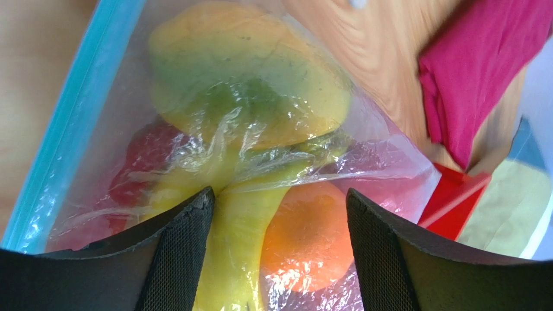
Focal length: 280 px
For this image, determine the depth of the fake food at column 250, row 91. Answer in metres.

0.137m

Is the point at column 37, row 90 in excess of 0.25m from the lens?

No

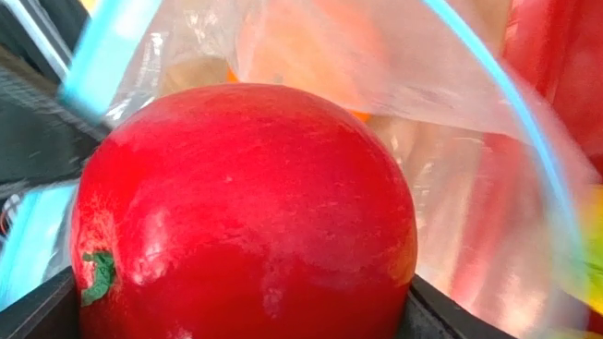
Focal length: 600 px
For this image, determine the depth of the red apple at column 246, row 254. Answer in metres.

0.107m

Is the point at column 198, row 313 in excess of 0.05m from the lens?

Yes

